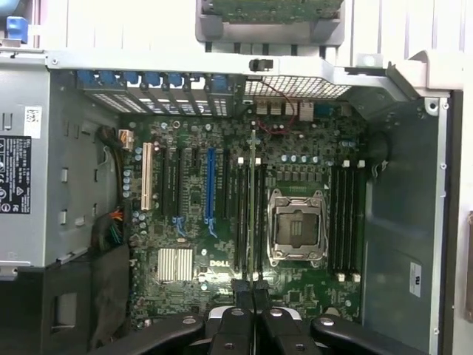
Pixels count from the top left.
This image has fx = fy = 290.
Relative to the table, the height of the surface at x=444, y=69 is 160 mm.
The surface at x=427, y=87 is 157 mm above the table.
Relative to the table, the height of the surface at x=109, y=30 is 0 mm.
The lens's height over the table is 388 mm.
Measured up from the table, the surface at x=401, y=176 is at 85 mm.
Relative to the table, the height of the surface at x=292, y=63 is 160 mm.
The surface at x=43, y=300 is 141 mm above the table.
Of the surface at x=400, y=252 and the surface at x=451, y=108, the surface at x=400, y=252 is lower.
